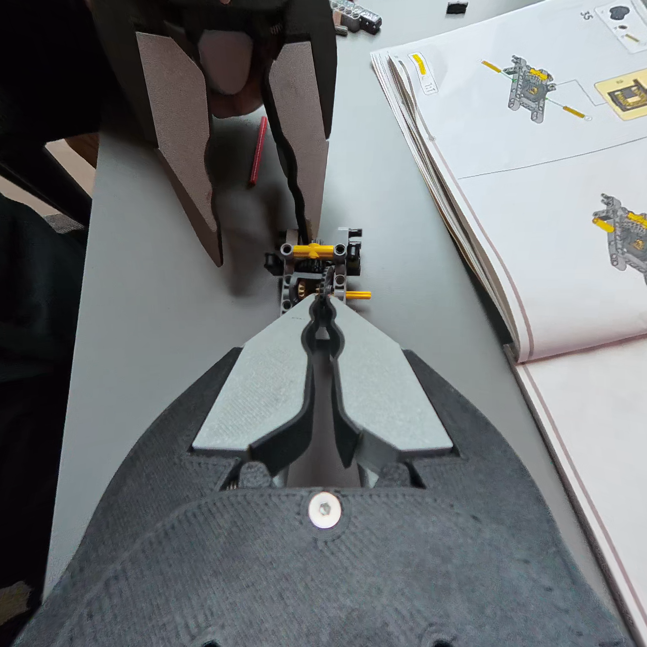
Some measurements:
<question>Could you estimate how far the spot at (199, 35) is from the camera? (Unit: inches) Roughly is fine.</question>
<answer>Roughly 5 inches from the viewpoint.</answer>
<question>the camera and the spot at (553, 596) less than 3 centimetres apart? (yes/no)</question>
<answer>no</answer>
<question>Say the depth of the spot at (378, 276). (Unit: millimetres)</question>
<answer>About 177 millimetres.</answer>
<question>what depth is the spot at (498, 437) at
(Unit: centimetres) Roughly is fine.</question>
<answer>Maybe 7 centimetres.</answer>
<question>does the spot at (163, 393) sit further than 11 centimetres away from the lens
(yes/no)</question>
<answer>yes</answer>
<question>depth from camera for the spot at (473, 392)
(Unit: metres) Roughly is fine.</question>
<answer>Around 0.15 metres.</answer>
